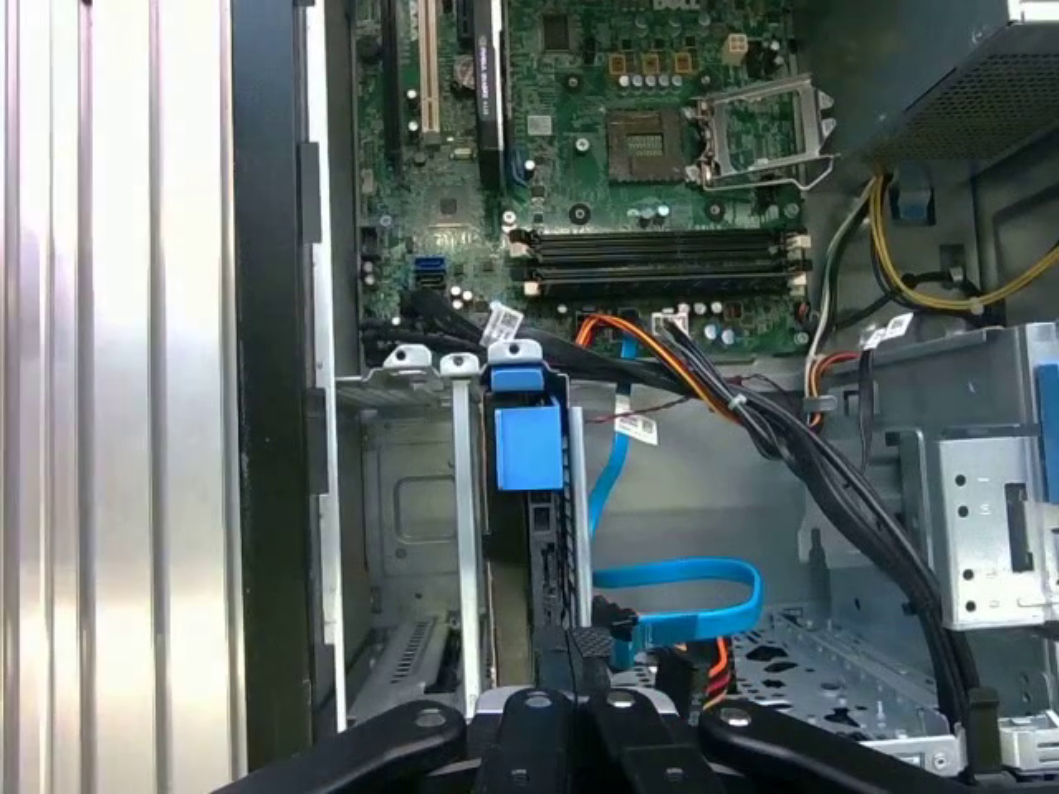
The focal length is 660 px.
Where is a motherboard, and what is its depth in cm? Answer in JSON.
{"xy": [535, 133], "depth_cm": 36.3}
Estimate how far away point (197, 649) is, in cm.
35.7
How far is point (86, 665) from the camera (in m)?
0.35
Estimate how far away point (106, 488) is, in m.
0.36
